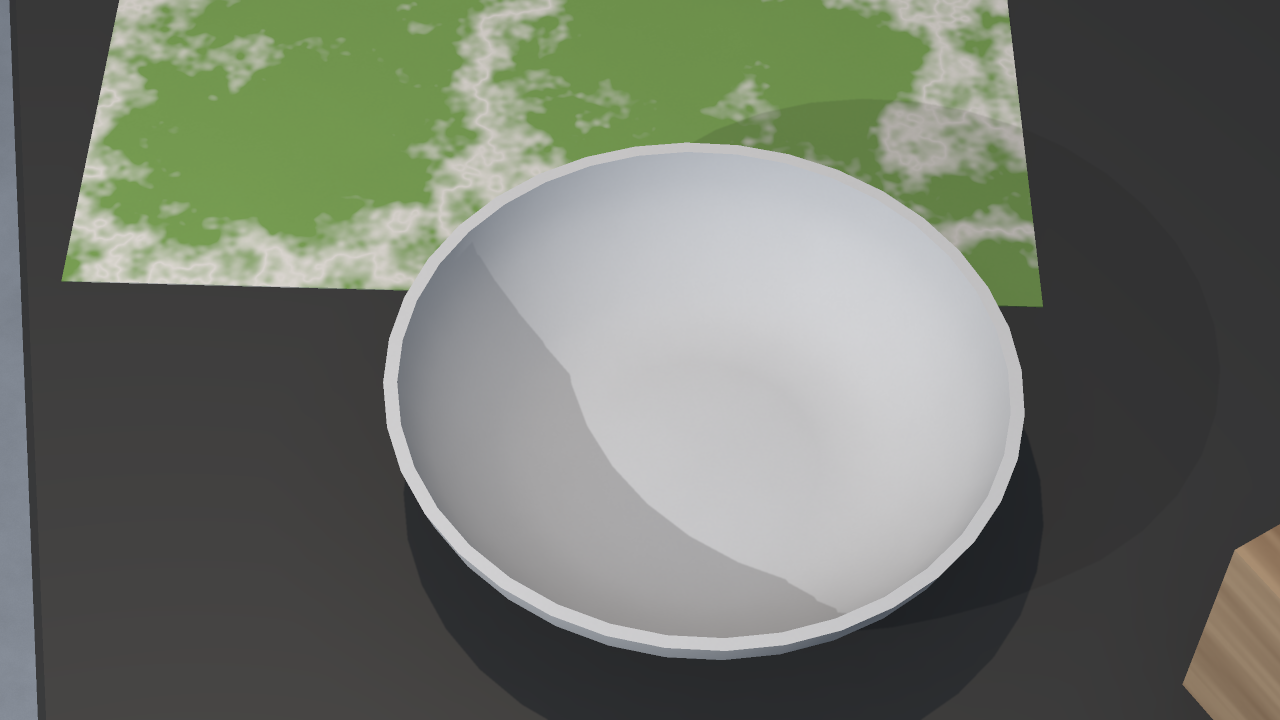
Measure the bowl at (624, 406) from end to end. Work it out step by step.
Physical size ≈ 13.8 cm
Opposite edges: (387, 425), (1021, 376)
Size in pixels = √((1021 − 387)² + (425 − 376)²) = 636 px
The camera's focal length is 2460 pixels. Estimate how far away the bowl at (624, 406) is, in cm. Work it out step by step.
Distance from the camera = focal length × physical size / size in pixels = 2460 × 13.8 / 636 = 53.4 cm
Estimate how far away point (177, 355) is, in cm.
57.5
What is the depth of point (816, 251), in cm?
57.7
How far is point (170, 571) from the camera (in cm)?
53.8
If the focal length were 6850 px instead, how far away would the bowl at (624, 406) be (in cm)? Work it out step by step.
Distance from the camera = focal length × physical size / size in pixels = 6850 × 13.8 / 636 = 148.6 cm
